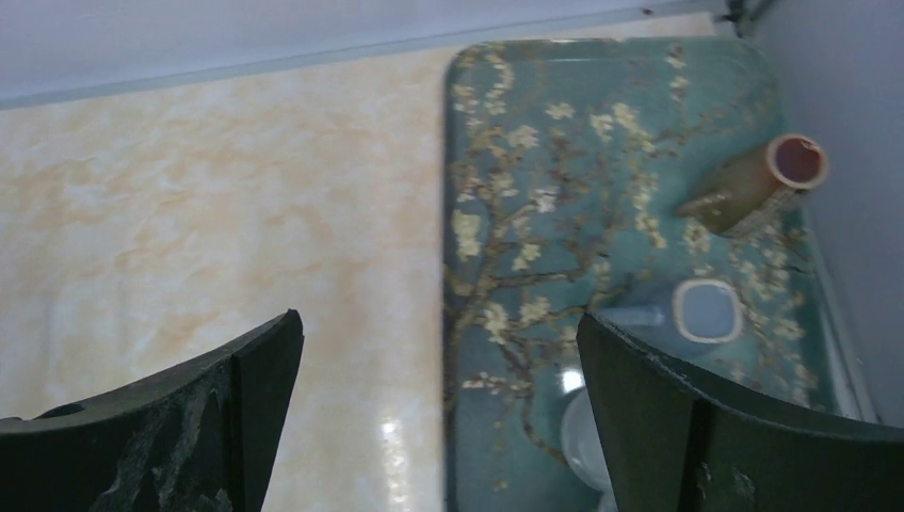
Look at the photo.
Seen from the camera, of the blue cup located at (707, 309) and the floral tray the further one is the floral tray.
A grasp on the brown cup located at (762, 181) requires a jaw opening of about 47 millimeters.
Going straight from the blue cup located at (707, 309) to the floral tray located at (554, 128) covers 215 millimeters.
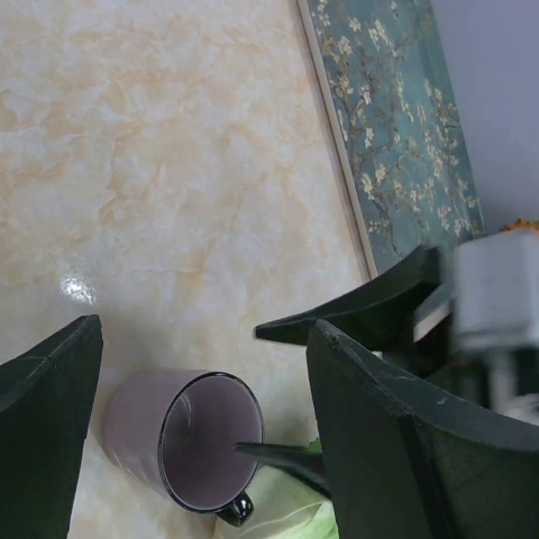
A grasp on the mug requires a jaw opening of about 84 millimeters.
